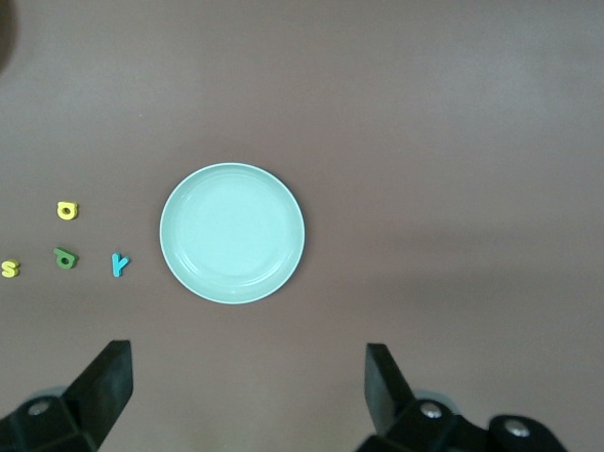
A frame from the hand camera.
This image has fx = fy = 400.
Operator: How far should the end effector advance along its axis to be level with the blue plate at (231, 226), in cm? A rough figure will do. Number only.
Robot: 40
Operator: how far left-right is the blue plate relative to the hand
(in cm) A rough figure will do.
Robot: left by 5
